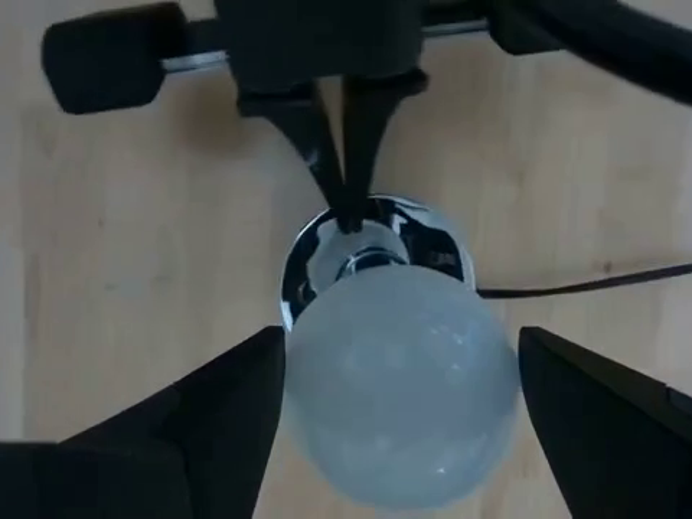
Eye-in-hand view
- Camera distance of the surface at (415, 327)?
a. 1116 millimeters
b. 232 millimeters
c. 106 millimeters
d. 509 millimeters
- c
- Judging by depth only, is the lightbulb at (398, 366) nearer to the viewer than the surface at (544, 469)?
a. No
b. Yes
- b
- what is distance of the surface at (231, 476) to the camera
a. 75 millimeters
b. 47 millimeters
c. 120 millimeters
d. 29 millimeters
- a
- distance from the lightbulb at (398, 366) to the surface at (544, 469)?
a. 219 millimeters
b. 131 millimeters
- a
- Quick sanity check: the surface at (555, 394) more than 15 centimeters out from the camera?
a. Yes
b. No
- b
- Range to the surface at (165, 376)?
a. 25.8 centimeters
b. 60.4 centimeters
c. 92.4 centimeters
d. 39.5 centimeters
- a
